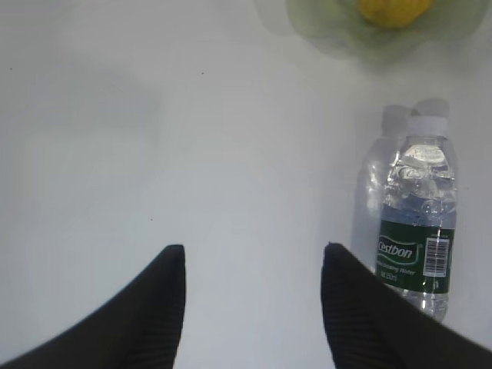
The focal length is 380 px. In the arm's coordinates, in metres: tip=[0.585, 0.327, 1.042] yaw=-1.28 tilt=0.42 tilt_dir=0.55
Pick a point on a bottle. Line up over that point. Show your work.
Bottle: pixel (415, 223)
Going straight down, the gripper lands at: (279, 213)
Gap right in the picture ≈ 0.114 m
Gap up in the picture ≈ -0.002 m
Picture right, in the arm's axes = (cos(yaw), sin(yaw)) = (cos(-1.28), sin(-1.28)) = (0.287, -0.958)
Picture up, in the arm's axes = (-sin(yaw), cos(yaw)) = (0.958, 0.287)
Move = gap right · picture right + gap up · picture up = 0.114 · (0.287, -0.958) + (-0.002) · (0.958, 0.287) = (0.031, -0.110) m
Target = tip + move = (0.585, 0.327) + (0.031, -0.110) = (0.616, 0.217) m
Length of the move = √(0.031² + (-0.110)²) = 0.114 m
Lined up before the move (within 0.02 m)? 0.114 ≥ 0.02, so no
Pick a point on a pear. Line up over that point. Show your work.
Pear: pixel (393, 11)
Going straight down, the gripper lands at: (279, 213)
Gap right in the picture ≈ 0.098 m
Gap up in the picture ≈ 0.178 m
Picture right, in the arm's axes = (cos(yaw), sin(yaw)) = (cos(-1.28), sin(-1.28)) = (0.287, -0.958)
Picture up, in the arm's axes = (-sin(yaw), cos(yaw)) = (0.958, 0.287)
Move = gap right · picture right + gap up · picture up = 0.098 · (0.287, -0.958) + 0.178 · (0.958, 0.287) = (0.199, -0.043) m
Target = tip + move = (0.585, 0.327) + (0.199, -0.043) = (0.784, 0.284) m
Length of the move = √(0.199² + (-0.043)²) = 0.204 m
Lined up before the move (within 0.02 m)? 0.204 ≥ 0.02, so no
